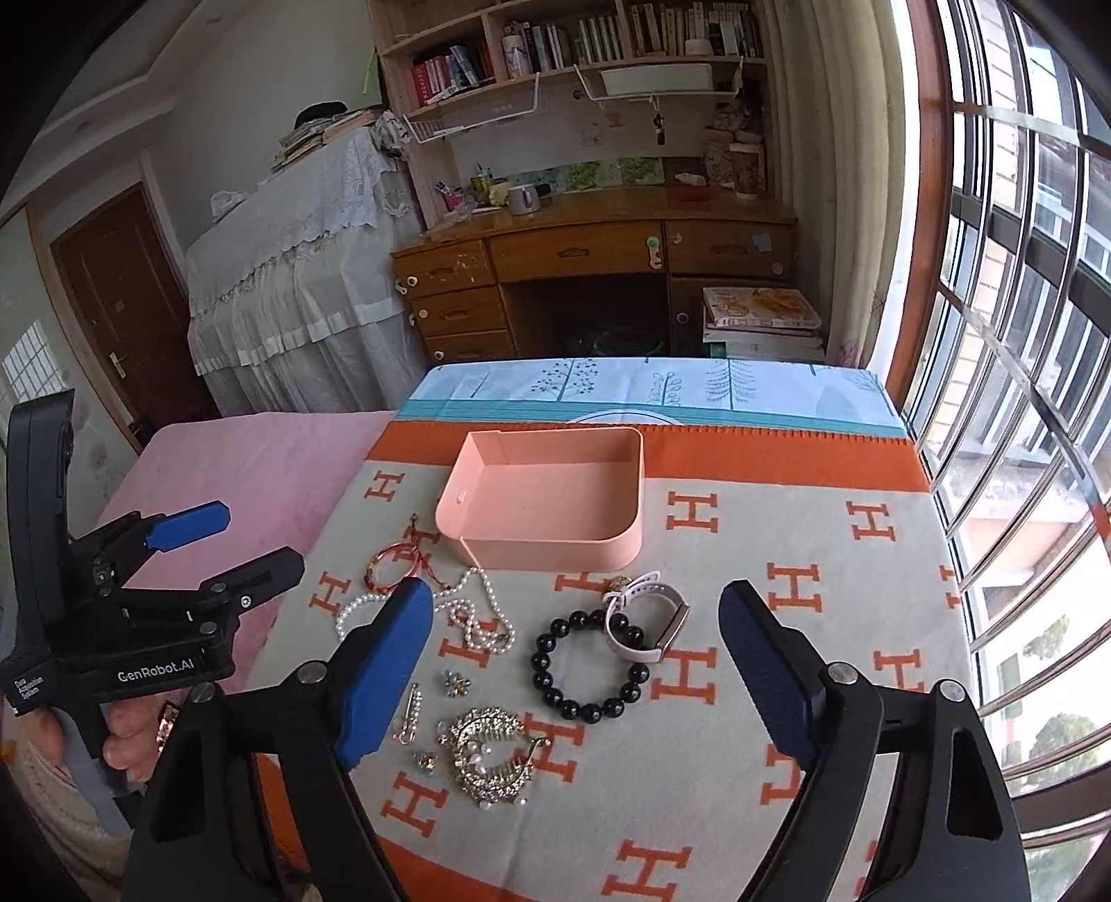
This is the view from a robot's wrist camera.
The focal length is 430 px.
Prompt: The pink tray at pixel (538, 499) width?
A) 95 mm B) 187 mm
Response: B

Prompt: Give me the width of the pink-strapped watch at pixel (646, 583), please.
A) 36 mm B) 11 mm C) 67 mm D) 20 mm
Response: C

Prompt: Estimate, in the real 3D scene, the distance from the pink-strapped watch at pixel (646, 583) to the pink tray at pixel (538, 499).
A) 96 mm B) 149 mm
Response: B

